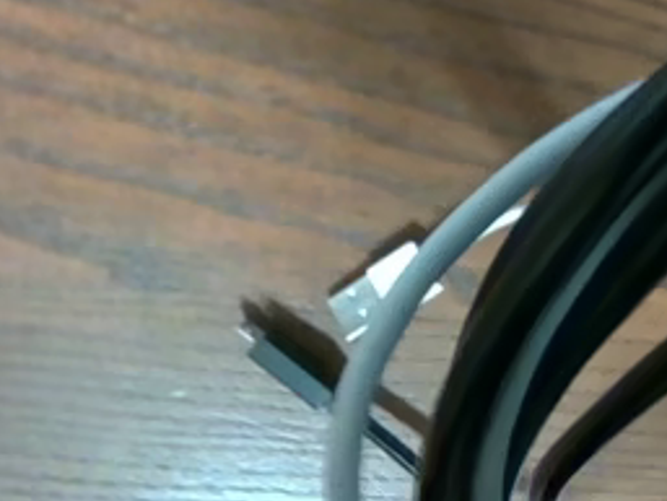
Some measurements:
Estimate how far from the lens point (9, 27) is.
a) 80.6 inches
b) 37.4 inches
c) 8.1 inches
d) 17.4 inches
c) 8.1 inches

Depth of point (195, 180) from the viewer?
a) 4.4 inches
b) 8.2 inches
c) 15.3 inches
b) 8.2 inches

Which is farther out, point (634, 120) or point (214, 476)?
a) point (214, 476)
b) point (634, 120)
a) point (214, 476)

